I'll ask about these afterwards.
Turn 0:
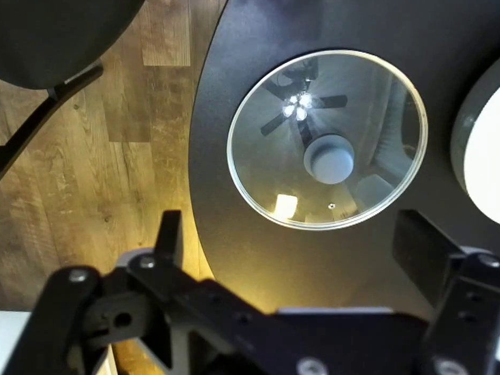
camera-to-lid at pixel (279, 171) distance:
57.3 centimetres
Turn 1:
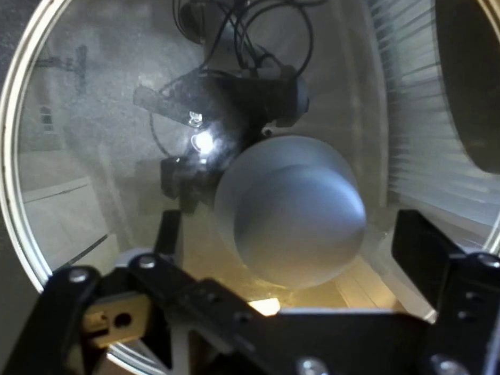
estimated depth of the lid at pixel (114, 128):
19.9 centimetres
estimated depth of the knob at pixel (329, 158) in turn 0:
51.4 centimetres
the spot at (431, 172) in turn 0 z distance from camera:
57.6 centimetres
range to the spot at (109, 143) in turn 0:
139.4 centimetres
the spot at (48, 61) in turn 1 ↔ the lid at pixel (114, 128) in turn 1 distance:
4.4 centimetres
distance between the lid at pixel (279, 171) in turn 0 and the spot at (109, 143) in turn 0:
100.1 centimetres
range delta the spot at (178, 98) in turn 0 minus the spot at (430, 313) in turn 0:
60.3 centimetres
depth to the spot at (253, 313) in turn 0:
8.8 centimetres
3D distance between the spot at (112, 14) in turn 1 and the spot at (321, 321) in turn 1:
16.5 centimetres
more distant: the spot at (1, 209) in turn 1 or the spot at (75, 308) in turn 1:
The spot at (1, 209) in turn 1
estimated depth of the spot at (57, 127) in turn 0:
135.7 centimetres
